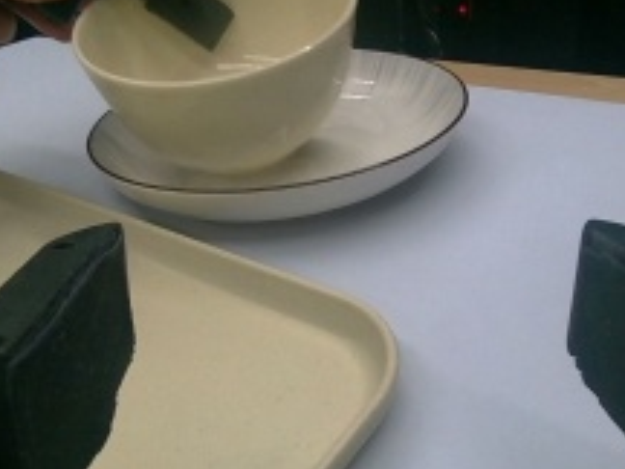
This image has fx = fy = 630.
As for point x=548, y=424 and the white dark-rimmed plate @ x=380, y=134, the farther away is the white dark-rimmed plate @ x=380, y=134.
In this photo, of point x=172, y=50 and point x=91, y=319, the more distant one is point x=172, y=50.
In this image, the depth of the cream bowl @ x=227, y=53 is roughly 12.2 in.
